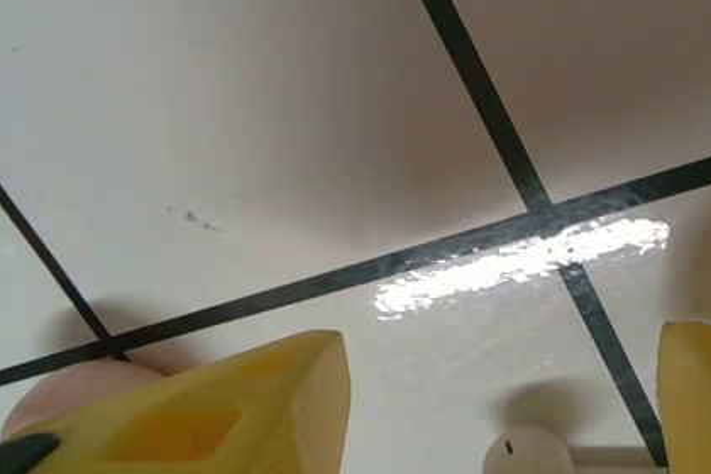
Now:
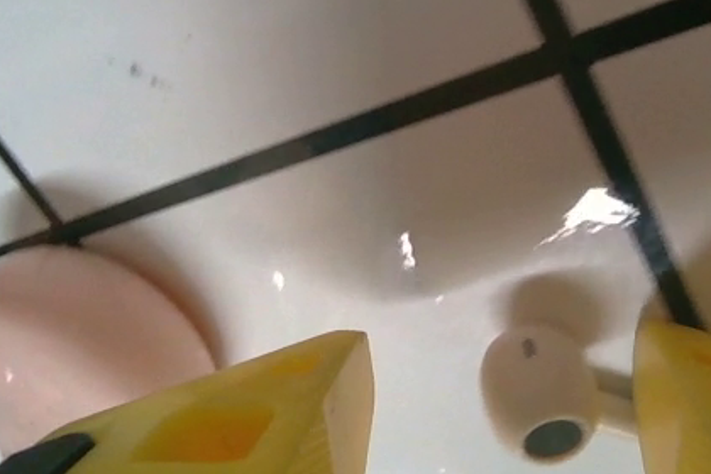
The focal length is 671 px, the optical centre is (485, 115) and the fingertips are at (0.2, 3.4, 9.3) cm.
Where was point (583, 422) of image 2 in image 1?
out of view
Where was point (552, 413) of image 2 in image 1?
out of view
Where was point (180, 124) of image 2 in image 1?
[225, 260]
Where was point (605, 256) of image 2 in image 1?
[580, 367]
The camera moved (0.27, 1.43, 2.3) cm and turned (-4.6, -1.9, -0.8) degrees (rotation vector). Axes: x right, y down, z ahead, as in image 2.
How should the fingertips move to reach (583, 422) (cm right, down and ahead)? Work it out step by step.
Match in image 1: out of view, so can't triangulate
Estimated depth: about 8.8 cm
Right of the camera = (x - centre x) * depth / focal length = (583 - 485) * 8.8 / 671 = 1.3 cm
Down from the camera = (y - centre y) * depth / focal length = (422 - 115) * 8.8 / 671 = 4.0 cm
From the fingertips = (right, down, depth) - fingertips = (1.3, 4.0, 8.8) - (0.2, 3.4, 9.3) = (1.1, 0.6, -0.5) cm
If I closed now, would that point be between the fingertips? yes
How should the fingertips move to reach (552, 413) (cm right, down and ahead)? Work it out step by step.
Match in image 1: out of view, so can't triangulate
Estimated depth: about 8.8 cm
Right of the camera = (x - centre x) * depth / focal length = (552 - 485) * 8.8 / 671 = 0.9 cm
Down from the camera = (y - centre y) * depth / focal length = (413 - 115) * 8.8 / 671 = 3.9 cm
From the fingertips = (right, down, depth) - fingertips = (0.9, 3.9, 8.8) - (0.2, 3.4, 9.3) = (0.7, 0.5, -0.5) cm
If I closed now, would that point be between the fingertips? yes
